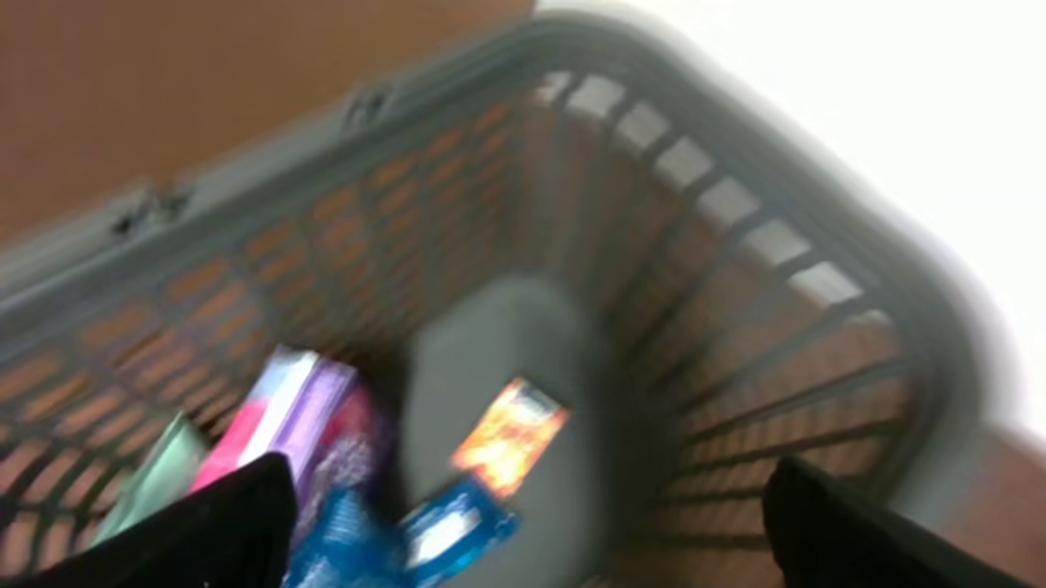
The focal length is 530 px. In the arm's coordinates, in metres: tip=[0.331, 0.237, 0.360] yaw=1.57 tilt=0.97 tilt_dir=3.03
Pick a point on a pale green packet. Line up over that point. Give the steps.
Pale green packet: at (157, 484)
Where the gripper would land: (451, 558)
Offset right in the picture ≈ -0.168 m
Offset up in the picture ≈ 0.031 m
Picture right, in the arm's axes = (cos(yaw), sin(yaw)) = (cos(1.57), sin(1.57)) = (0.001, 1.000)
Picture up, in the arm's axes = (-sin(yaw), cos(yaw)) = (-1.000, 0.001)
Move = offset right * picture right + offset up * picture up = -0.168 * (0.001, 1.000) + 0.031 * (-1.000, 0.001) = (-0.031, -0.168) m
Target = tip + move = (0.331, 0.237) + (-0.031, -0.168) = (0.300, 0.069) m
Length of the move = sqrt((-0.031)^2 + (-0.168)^2) = 0.171 m
Lined up before moving (within 0.02 m)? 0.171 >= 0.02, so no
